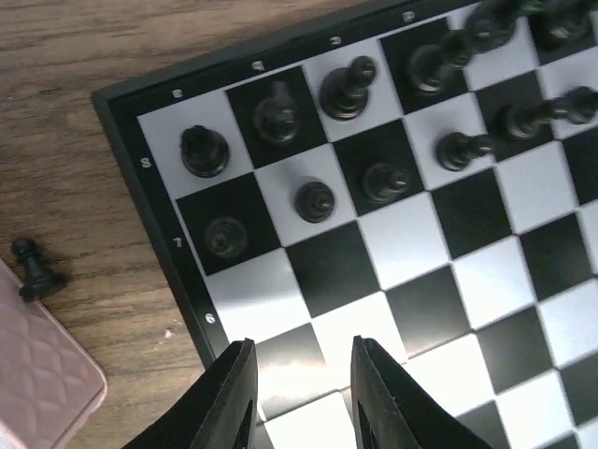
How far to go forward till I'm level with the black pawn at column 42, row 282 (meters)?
0.044 m
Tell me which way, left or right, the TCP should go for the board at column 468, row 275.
Right
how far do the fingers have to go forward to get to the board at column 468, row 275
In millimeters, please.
60 mm
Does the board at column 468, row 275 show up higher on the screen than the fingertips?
Yes
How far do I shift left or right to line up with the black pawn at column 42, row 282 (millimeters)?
Left by 99 mm
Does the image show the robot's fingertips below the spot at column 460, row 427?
No
